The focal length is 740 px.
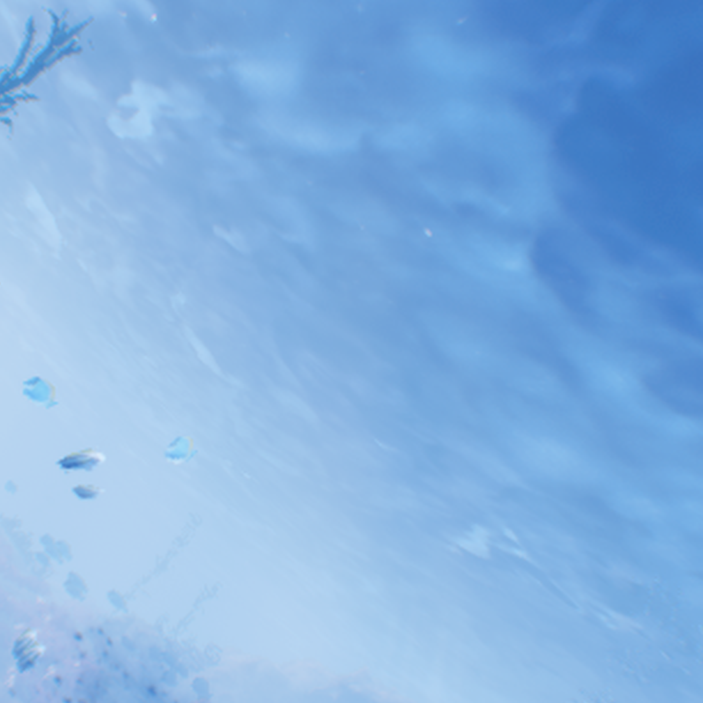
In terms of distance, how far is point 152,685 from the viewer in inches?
962

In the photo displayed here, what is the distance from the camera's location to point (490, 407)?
18021mm

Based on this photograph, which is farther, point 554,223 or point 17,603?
point 17,603

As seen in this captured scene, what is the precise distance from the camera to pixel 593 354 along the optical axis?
1445 cm

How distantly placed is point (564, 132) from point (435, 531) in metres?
17.2

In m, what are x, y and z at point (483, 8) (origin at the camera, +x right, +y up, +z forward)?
(1.75, 4.76, 10.91)

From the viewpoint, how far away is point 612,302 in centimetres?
1324

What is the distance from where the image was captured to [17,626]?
78.0 feet

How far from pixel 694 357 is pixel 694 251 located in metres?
2.18

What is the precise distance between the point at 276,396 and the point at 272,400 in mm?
741

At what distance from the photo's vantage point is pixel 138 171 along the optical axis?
2144 centimetres

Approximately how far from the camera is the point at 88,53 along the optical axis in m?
18.6

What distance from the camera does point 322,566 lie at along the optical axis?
134 ft

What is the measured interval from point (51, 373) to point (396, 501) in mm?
41155

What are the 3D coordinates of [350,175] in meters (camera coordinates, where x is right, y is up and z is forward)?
(-0.13, 3.54, 15.33)

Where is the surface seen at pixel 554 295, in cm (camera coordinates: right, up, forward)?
(355, 97, 1400)

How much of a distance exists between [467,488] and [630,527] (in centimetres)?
511

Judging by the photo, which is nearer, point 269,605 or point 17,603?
point 17,603

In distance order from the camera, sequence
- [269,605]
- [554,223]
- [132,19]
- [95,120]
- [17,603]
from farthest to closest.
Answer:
[269,605] → [17,603] → [95,120] → [132,19] → [554,223]

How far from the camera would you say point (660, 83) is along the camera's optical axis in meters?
10.1

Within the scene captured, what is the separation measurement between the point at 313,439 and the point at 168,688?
10.6 meters

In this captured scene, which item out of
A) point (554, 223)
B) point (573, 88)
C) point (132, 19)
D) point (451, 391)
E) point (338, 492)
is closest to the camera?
point (573, 88)

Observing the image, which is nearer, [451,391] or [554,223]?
[554,223]
